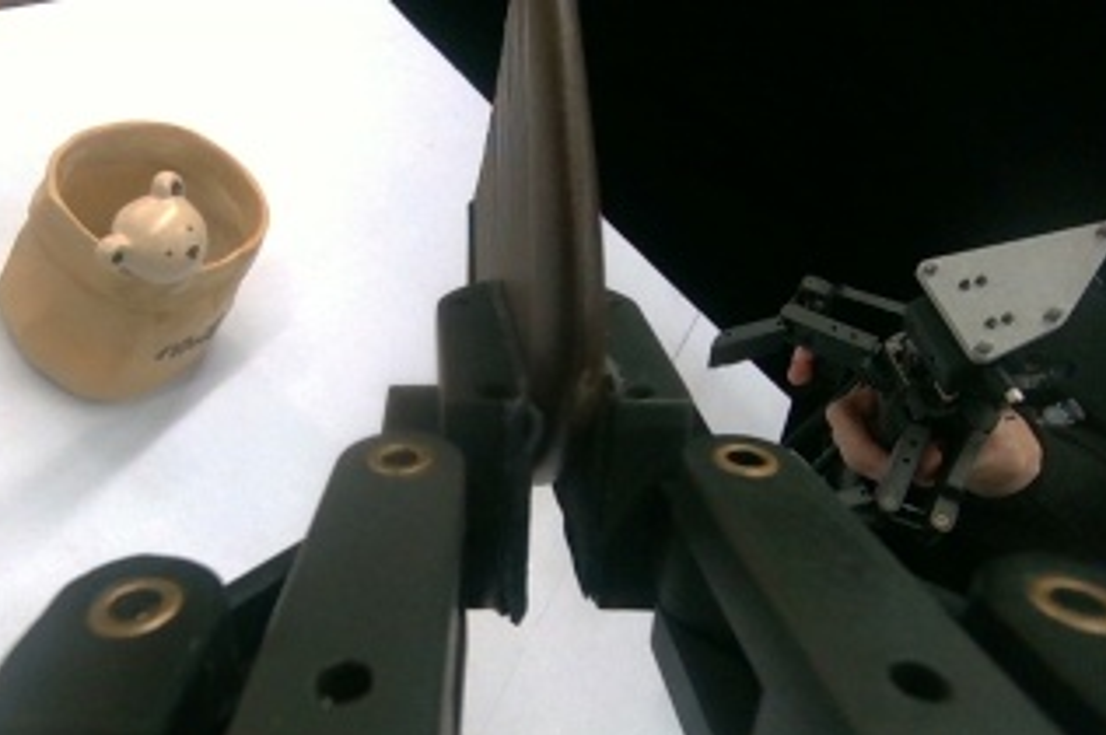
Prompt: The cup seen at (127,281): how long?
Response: Maybe 10.6 cm.

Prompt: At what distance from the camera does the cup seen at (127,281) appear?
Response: The cup seen at (127,281) sits about 24.4 cm away.

